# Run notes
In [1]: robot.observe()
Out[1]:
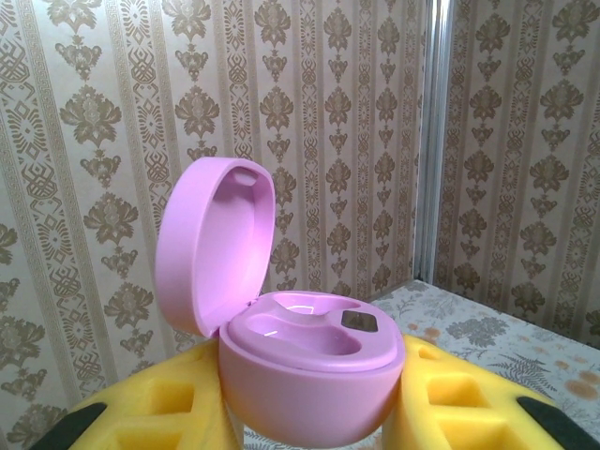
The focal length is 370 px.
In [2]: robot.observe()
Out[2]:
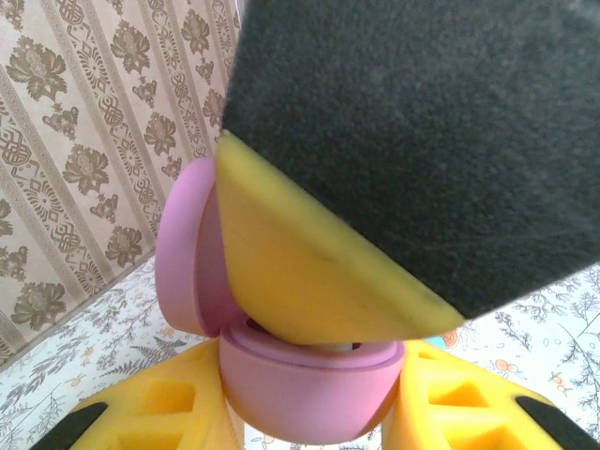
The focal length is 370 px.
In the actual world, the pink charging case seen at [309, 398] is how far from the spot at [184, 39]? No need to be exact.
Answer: Approximately 27 inches.
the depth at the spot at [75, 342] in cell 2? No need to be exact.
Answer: Approximately 18 inches.
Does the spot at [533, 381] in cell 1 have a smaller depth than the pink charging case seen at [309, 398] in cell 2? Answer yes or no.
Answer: No.
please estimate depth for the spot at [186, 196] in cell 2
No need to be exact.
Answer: Approximately 3 inches.
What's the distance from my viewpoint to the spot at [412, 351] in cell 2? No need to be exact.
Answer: Approximately 3 inches.
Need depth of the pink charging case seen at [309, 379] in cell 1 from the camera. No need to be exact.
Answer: Approximately 2 inches.
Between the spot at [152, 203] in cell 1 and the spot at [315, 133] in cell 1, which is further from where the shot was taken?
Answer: The spot at [315, 133] in cell 1.
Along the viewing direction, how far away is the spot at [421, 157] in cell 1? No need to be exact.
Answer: Approximately 35 inches.
